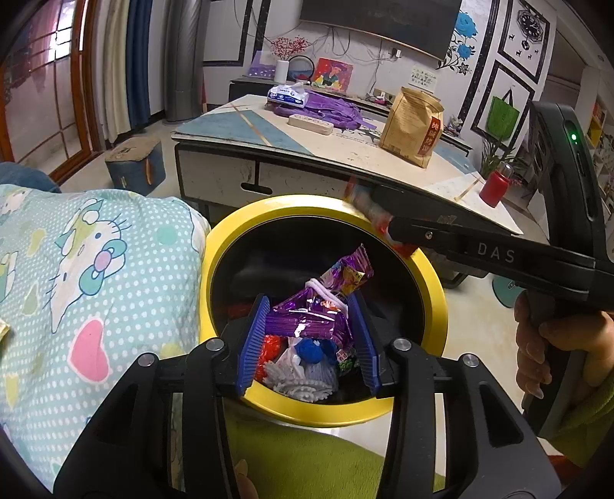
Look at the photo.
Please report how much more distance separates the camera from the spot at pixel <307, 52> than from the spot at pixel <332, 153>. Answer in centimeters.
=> 85.6
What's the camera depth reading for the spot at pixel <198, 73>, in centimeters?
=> 156.0
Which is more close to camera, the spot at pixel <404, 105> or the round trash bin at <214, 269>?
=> round trash bin at <214, 269>
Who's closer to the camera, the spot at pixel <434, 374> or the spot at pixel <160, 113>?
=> spot at pixel <434, 374>
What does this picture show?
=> A hand-held gripper holds a shiny purple wrapper over a round yellow-rimmed bin with trash in it, in a living room with a cartoon-print cloth on the left and a cluttered table behind.
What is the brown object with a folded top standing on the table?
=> It is a brown paper bag.
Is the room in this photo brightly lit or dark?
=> Brightly lit
